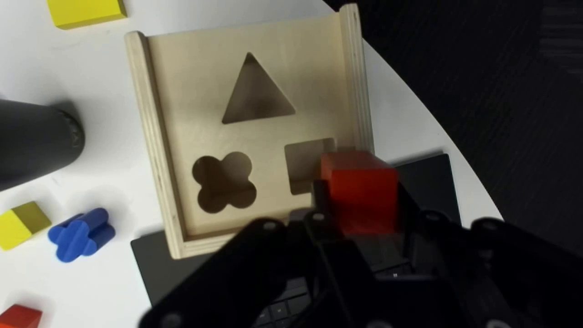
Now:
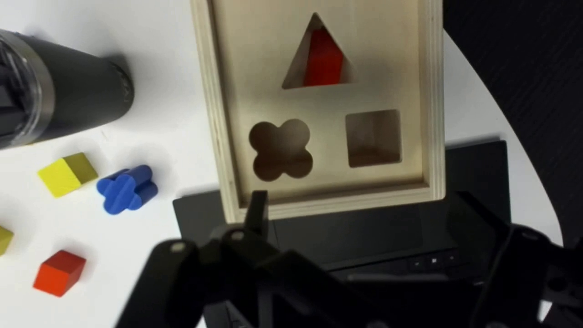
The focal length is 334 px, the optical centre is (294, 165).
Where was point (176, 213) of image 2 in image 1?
[135, 254]
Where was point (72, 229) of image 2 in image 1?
[24, 282]
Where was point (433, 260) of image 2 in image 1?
[395, 275]
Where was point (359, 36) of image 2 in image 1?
[289, 72]
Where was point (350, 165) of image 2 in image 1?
[292, 192]
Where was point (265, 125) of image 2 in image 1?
[208, 159]
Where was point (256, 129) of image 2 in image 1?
[199, 163]
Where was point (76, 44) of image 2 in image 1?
[22, 93]
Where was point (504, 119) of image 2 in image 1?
[444, 135]
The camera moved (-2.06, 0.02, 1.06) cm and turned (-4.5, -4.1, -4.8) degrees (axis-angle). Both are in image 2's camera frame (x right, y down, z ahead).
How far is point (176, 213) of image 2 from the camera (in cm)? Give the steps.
In image 1: (135, 254)
Lens distortion: small
With the camera's turn undone = (135, 254) rotated by (4.5, 4.1, 4.8) degrees = (160, 212)
Shift in x = 160 − 176 = -16 px
Pixels from centre = 160 − 294 = -134 px
Depth = (focal length × move right − pixels from centre × move ahead) / shift = (334 × (-2.06) − (-134) × 1.06) / (-16) = (-688.04 − (-142.04)) / (-16) = -546 / (-16) = 34.1 cm
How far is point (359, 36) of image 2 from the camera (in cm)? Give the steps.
In image 1: (289, 72)
Lens distortion: small
With the camera's turn undone = (289, 72) rotated by (4.5, 4.1, 4.8) degrees = (322, 44)
Shift in x = 322 − 359 = -37 px
Pixels from centre = 322 − 294 = 28 px
Depth = (focal length × move right − pixels from centre × move ahead) / shift = (334 × (-2.06) − 28 × 1.06) / (-37) = (-688.04 − 29.68) / (-37) = -717.72 / (-37) = 19.4 cm
